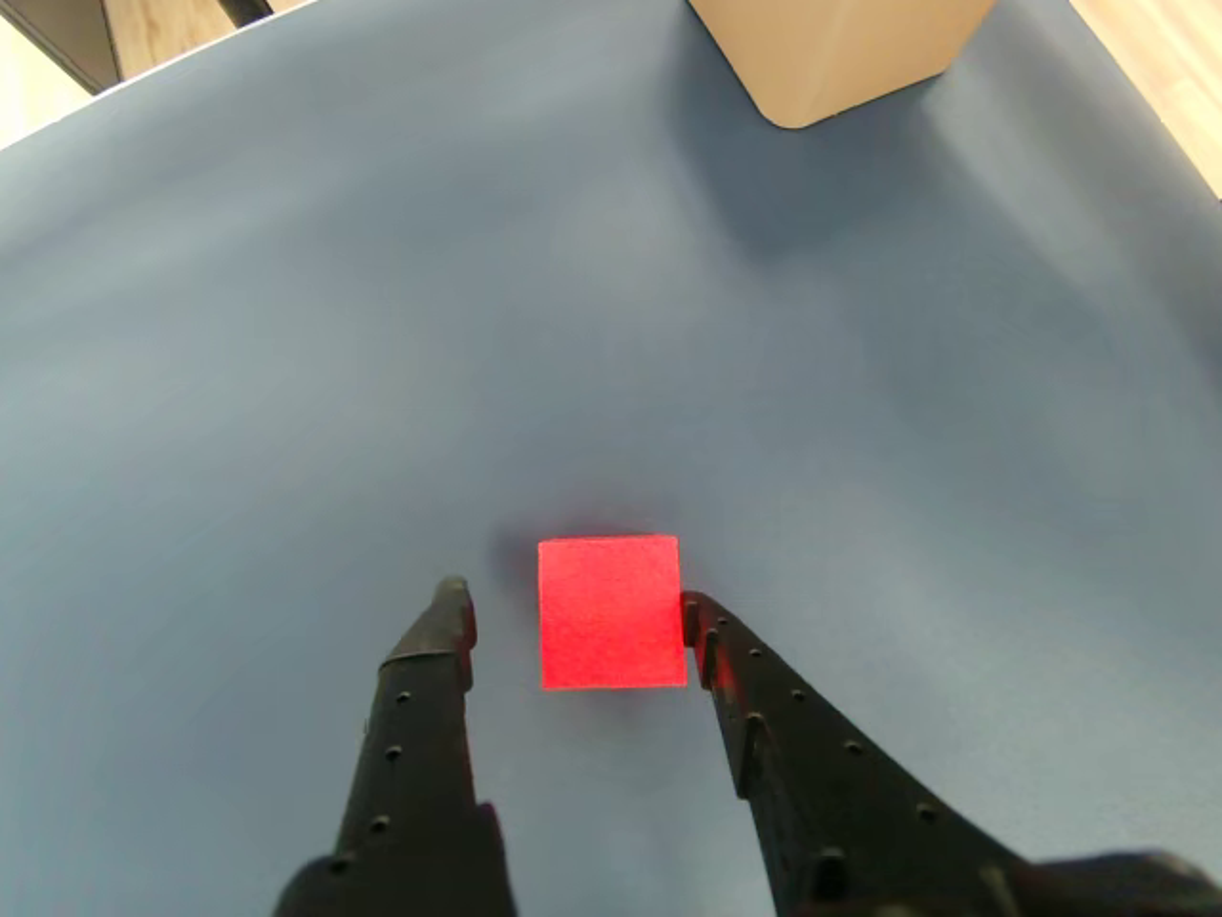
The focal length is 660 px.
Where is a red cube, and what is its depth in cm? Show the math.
Location: (611, 610)
Endpoints: (608, 538), (614, 689)
Span in the image = sqrt((614 - 608)^2 + (689 - 538)^2) = 151 px
Physical span ≈ 3.4 cm
Depth = focal length * physical span / span in the image = 660 * 3.4 / 151 = 14.9 cm
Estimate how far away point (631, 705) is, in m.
0.181
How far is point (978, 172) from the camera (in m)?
0.208
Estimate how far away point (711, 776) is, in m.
0.175
